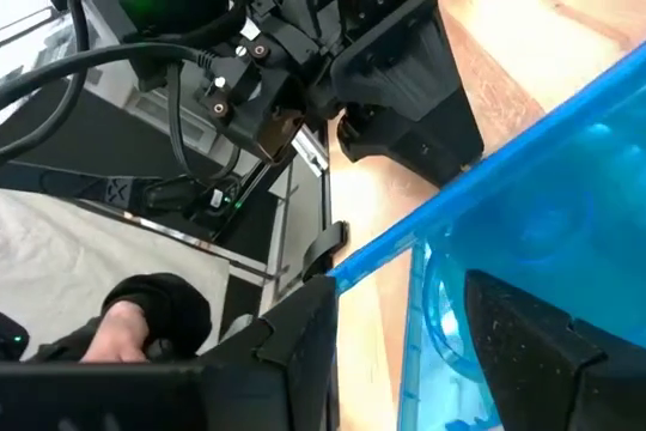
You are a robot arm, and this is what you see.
hand lateral shift for the blue case at (579, 228) = 8 cm right
remaining end effector advance to the blue case at (579, 228) = 5 cm
